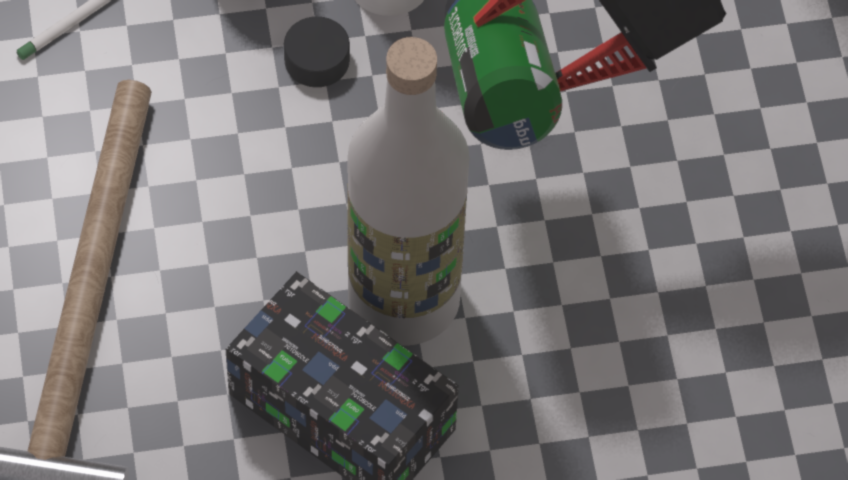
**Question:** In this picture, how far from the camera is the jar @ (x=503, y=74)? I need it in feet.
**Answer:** 6.5 feet

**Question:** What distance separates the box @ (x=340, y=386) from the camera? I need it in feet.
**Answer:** 6.6 feet

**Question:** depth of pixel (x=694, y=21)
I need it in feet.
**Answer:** 6.6 feet

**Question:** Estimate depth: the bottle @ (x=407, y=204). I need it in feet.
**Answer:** 6.4 feet

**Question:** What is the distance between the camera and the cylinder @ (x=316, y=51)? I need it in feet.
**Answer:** 7.2 feet

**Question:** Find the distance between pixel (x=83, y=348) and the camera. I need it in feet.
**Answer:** 6.8 feet

